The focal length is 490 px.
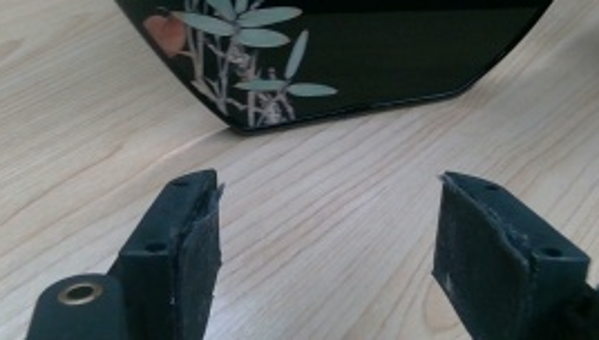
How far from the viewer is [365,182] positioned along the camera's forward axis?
18.5cm

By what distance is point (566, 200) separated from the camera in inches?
7.32

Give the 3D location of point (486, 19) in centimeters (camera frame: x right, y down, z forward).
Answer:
(7.3, -5.9, 19.5)

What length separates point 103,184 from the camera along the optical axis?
17.7 cm

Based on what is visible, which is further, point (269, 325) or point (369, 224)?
point (369, 224)

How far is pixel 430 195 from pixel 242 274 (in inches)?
3.00

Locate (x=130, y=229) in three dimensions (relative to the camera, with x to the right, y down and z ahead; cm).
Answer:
(-5.8, 2.0, 16.5)

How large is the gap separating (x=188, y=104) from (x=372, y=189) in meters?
0.086

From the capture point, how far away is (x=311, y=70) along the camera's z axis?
0.608ft

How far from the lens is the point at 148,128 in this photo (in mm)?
197

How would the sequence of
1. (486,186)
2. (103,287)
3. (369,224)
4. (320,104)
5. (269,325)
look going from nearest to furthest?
(103,287) → (486,186) → (269,325) → (369,224) → (320,104)

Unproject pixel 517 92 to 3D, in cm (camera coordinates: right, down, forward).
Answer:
(10.0, -3.5, 22.6)

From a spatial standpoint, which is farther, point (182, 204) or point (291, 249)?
point (291, 249)

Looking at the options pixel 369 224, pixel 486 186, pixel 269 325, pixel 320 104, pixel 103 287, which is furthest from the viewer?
pixel 320 104

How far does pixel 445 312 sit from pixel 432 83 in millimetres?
100

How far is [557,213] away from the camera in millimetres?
181

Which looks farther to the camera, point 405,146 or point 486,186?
point 405,146

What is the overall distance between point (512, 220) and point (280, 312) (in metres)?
0.087

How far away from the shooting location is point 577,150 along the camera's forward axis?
204 millimetres

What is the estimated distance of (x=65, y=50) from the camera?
0.747 feet

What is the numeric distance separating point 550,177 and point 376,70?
0.263 feet

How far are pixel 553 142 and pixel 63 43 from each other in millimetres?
227

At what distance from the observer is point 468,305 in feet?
0.291
